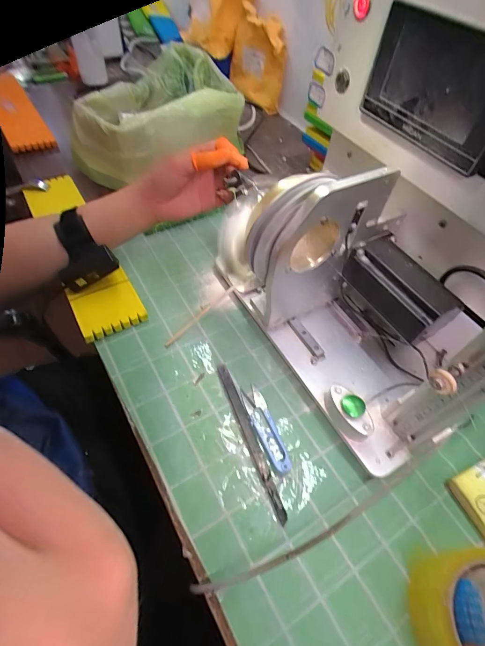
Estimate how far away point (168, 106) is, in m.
0.55
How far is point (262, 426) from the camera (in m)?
0.37
